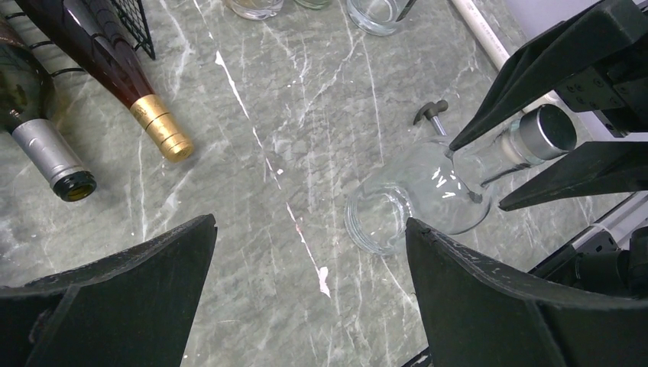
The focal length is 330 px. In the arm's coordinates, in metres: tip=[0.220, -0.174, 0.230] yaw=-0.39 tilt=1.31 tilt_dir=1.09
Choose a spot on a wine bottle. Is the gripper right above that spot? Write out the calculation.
Wine bottle: pixel (79, 23)
Where the gripper would land: (247, 280)
Gap right in the image ≈ -0.185 m
Gap up in the image ≈ 0.213 m
Image right, in the arm's axes = (cos(yaw), sin(yaw)) = (cos(-0.39), sin(-0.39)) = (0.925, -0.380)
Image up, in the arm's axes = (-sin(yaw), cos(yaw)) = (0.380, 0.925)
Move = gap right · image right + gap up · image up = -0.185 · (0.925, -0.380) + 0.213 · (0.380, 0.925) = (-0.090, 0.267) m
Goal = tip + move = (0.220, -0.174) + (-0.090, 0.267) = (0.130, 0.093) m
Distance to move = √((-0.090)² + 0.267²) = 0.282 m
Lined up (within 0.02 m)? 0.282 ≥ 0.02, so no
